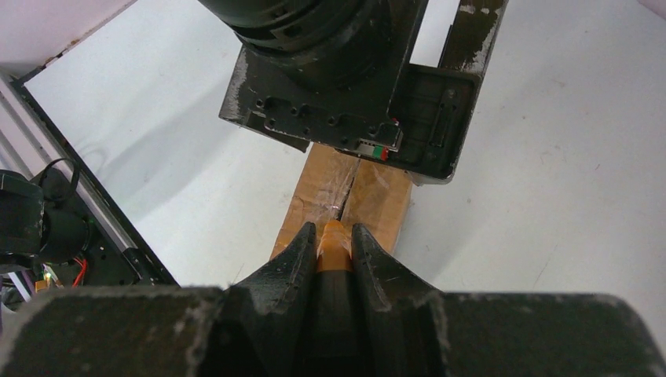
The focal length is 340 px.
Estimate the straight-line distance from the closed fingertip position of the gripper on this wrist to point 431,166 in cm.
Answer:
5.3

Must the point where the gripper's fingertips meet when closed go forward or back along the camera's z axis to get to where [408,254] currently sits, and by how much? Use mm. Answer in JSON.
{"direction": "forward", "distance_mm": 247}

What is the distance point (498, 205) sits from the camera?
406 millimetres

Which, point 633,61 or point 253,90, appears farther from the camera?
point 633,61

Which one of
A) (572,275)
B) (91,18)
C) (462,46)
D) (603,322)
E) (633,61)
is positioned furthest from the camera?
(91,18)

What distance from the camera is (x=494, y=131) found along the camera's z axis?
42.9cm

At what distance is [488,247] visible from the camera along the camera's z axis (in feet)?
1.294

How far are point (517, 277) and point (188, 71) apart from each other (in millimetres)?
502

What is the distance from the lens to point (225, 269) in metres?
0.402

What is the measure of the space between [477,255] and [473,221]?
0.040 metres

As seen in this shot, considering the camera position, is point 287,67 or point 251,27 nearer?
point 251,27

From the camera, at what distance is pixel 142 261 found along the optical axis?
406 mm

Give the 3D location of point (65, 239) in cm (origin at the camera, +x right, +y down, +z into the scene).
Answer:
(-30.3, 5.6, 37.4)

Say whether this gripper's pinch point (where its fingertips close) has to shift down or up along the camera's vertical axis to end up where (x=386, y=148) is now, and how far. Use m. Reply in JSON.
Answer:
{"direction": "up", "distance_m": 0.036}

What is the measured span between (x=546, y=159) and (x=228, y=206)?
0.400 meters

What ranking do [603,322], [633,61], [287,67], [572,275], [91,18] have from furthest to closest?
1. [91,18]
2. [633,61]
3. [572,275]
4. [287,67]
5. [603,322]

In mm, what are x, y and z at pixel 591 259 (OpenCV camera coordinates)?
(295, 81, 386)

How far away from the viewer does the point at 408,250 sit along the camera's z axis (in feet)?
1.306

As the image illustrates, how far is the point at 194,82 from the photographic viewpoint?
467mm

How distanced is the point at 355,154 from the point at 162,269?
0.346 metres

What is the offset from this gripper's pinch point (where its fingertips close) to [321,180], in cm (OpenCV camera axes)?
(-1.0, -2.4, 9.8)

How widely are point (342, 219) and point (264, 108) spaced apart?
0.100 m

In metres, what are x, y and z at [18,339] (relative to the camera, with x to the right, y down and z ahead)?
(-0.031, 0.015, 0.033)

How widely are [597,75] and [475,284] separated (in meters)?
0.325

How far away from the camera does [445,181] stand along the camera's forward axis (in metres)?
0.161

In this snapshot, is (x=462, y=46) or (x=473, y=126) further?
(x=473, y=126)

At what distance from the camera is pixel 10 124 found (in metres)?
0.461
